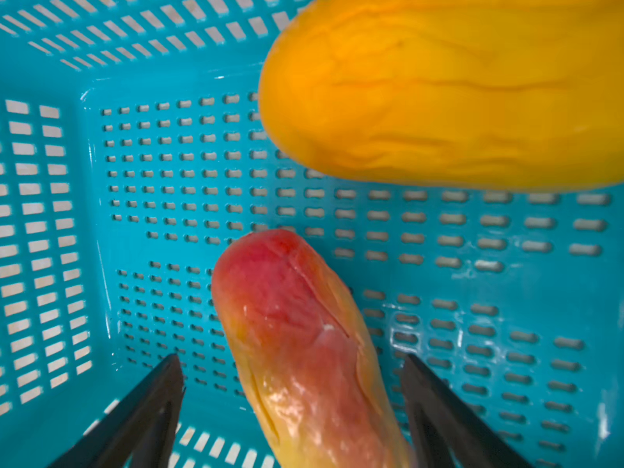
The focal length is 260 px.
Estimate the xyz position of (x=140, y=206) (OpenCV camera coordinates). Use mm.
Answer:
(-109, -16, 159)

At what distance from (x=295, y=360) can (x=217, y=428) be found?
0.378 ft

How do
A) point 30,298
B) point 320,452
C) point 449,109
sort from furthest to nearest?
point 30,298, point 320,452, point 449,109

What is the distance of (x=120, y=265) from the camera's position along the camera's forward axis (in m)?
0.17

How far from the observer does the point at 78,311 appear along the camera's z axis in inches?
6.81

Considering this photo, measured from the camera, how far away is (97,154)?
161 mm

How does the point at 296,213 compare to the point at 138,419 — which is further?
the point at 296,213

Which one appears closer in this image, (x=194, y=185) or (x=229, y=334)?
(x=229, y=334)

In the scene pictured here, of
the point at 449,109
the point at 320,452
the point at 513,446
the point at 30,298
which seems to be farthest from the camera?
the point at 30,298

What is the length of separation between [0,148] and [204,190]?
11.1 centimetres

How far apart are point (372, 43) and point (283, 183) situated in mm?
77

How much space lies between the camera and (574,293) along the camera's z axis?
4.27 inches

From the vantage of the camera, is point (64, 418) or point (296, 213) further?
point (64, 418)

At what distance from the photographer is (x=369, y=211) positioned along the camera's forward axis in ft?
0.41

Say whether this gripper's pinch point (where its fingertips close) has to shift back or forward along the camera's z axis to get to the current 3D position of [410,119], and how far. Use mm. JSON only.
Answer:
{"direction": "back", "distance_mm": 31}

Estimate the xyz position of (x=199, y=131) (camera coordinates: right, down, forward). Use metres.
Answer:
(-0.062, -0.053, 0.139)

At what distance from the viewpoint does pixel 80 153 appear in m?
0.16

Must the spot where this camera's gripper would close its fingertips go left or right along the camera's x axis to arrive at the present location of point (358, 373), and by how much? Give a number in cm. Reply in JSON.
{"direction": "right", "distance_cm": 2.1}

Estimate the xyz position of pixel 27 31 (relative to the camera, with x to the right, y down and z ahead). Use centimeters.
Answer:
(-13.7, -9.0, 11.4)

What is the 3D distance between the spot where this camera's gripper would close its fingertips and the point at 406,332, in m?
0.06

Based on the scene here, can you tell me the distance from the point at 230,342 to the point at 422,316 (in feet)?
0.28

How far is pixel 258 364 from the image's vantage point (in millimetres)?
96

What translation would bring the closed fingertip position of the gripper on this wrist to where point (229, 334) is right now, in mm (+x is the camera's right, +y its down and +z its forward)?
(-28, -10, 6)

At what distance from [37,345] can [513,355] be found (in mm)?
264

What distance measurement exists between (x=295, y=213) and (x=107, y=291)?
6.10 inches

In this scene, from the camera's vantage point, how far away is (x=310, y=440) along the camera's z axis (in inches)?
3.53

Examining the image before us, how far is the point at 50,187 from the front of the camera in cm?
15.2
